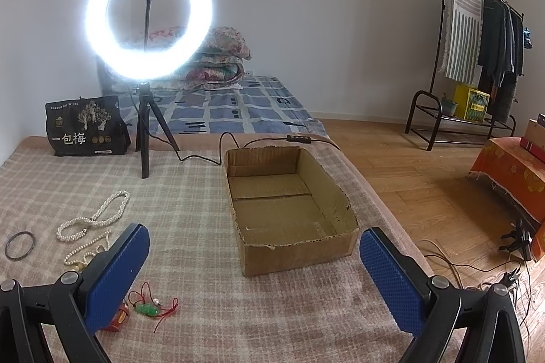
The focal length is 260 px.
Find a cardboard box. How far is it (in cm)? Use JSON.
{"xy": [295, 218], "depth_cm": 41.5}
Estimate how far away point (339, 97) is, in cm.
185.8
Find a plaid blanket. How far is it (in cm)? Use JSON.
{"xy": [311, 333], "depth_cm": 23.4}
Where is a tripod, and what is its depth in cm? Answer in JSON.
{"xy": [145, 97], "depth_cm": 51.1}
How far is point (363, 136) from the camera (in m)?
1.661
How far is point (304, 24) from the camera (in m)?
1.589
